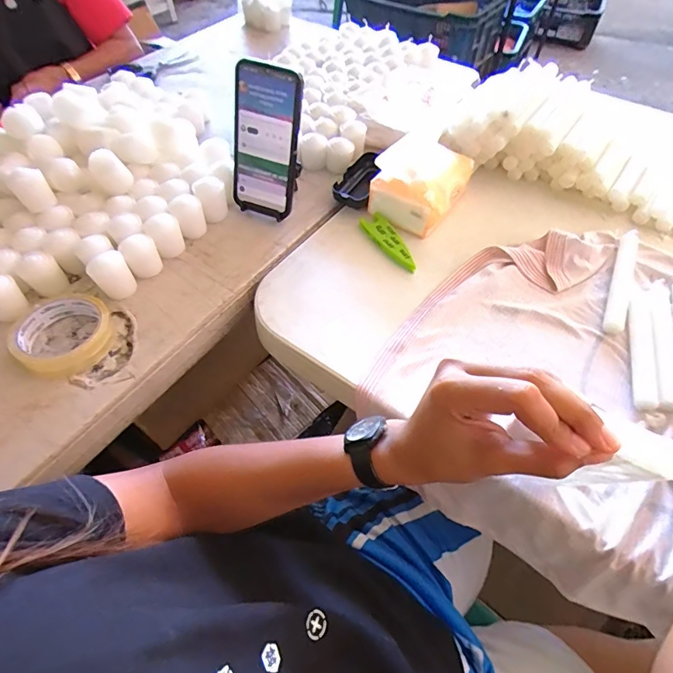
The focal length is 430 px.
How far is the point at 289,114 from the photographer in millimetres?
483

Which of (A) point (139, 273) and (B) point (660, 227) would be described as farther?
(B) point (660, 227)

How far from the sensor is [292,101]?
1.554 feet

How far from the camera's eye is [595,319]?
1.558 feet

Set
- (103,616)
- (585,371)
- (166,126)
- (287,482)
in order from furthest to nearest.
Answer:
1. (166,126)
2. (585,371)
3. (287,482)
4. (103,616)

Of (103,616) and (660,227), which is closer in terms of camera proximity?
(103,616)

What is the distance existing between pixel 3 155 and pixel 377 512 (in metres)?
0.64

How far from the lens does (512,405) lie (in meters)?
0.22

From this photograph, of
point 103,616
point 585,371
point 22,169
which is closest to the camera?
point 103,616

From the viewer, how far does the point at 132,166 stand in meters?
0.58

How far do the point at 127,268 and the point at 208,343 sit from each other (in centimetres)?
11.9

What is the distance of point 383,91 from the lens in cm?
70.1

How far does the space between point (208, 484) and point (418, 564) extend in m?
0.25

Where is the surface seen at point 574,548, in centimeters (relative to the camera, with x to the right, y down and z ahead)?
(19.7, 17.5, 35.5)

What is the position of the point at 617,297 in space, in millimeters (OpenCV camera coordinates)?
(317, -44, 485)

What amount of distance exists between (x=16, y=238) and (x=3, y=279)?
0.201 ft

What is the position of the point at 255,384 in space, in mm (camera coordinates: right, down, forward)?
(-174, 104, 924)

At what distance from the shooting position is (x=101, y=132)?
551 millimetres

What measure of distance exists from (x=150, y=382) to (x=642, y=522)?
46.3cm

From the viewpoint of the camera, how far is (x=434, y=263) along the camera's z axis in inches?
20.73

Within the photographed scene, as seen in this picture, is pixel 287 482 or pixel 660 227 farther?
pixel 660 227

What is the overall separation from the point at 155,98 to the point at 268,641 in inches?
28.67

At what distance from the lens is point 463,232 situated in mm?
570
